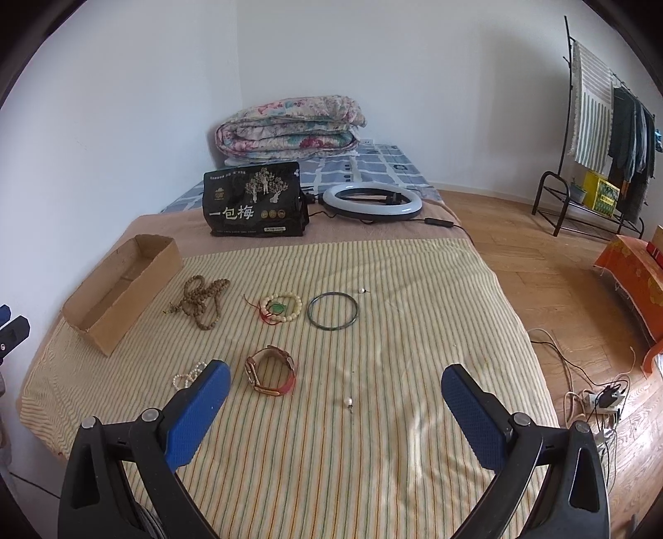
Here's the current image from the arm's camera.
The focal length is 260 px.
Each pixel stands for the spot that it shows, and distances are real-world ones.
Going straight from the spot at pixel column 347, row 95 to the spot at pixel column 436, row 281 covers 149.8 cm.
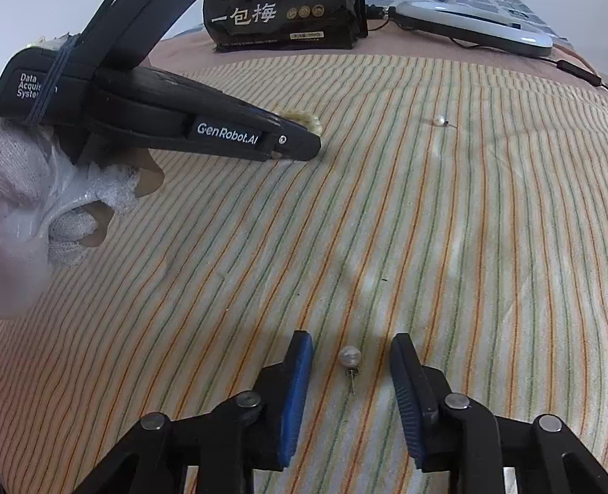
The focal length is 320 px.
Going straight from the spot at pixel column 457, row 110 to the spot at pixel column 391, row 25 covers 29.8 cm.
